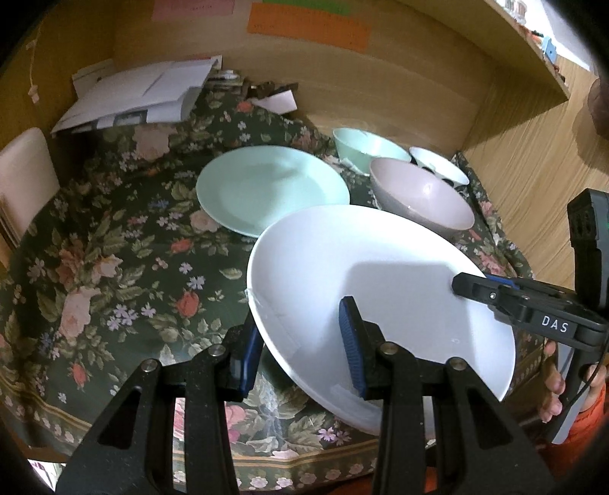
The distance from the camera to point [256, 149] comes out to 31.2 cm.
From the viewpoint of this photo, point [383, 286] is 15.4 cm away.
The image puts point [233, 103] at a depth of 24.6 cm.
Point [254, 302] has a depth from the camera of 10.0 cm.
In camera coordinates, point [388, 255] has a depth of 17.3 cm.
